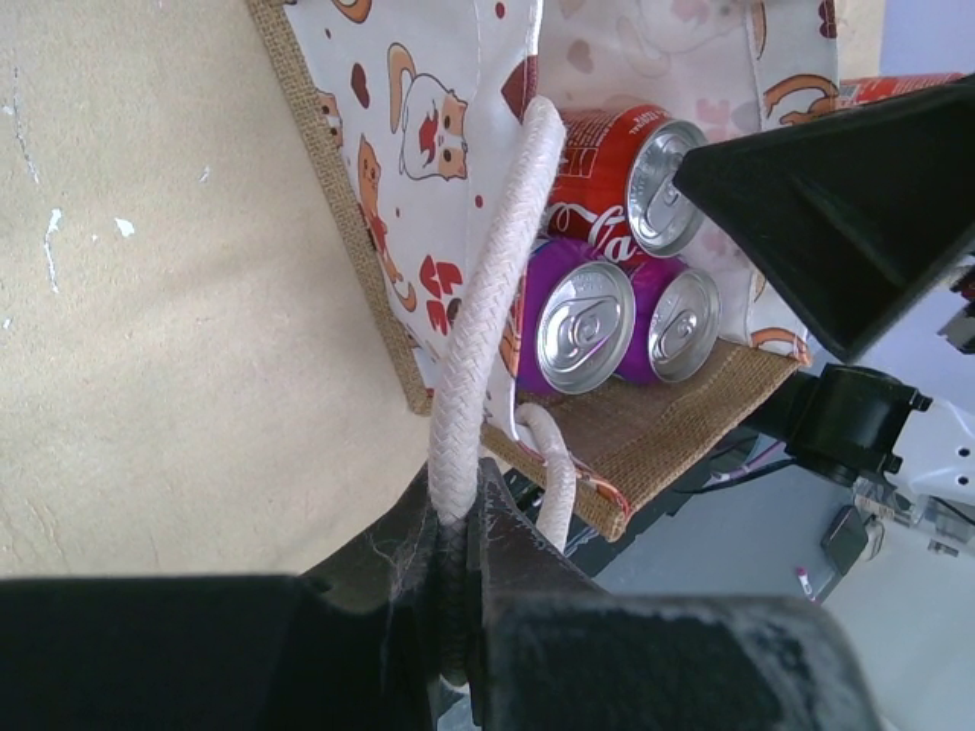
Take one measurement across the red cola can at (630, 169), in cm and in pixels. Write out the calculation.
Real span ≈ 6.1 cm
Edges: (615, 261), (642, 105)
Span in pixels = √((642 − 615)² + (261 − 105)²) = 158 px
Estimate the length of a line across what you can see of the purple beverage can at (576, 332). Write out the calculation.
Real span ≈ 6.0 cm
Edges: (573, 392), (583, 242)
Span in pixels = √((583 − 573)² + (392 − 242)²) = 150 px
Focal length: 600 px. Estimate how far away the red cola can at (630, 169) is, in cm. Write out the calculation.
Distance from the camera = focal length × real span ÷ span in pixels = 600 × 6.1 ÷ 158 = 23.2 cm
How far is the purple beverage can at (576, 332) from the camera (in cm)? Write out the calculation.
Distance from the camera = focal length × real span ÷ span in pixels = 600 × 6.0 ÷ 150 = 24.0 cm
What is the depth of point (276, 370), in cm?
28.2
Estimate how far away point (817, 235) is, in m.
0.156
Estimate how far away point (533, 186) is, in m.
0.113
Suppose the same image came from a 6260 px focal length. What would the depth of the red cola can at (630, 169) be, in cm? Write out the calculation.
Distance from the camera = focal length × real span ÷ span in pixels = 6260 × 6.1 ÷ 158 = 241.7 cm
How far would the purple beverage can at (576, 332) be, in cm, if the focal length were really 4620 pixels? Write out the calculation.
Distance from the camera = focal length × real span ÷ span in pixels = 4620 × 6.0 ÷ 150 = 184.8 cm
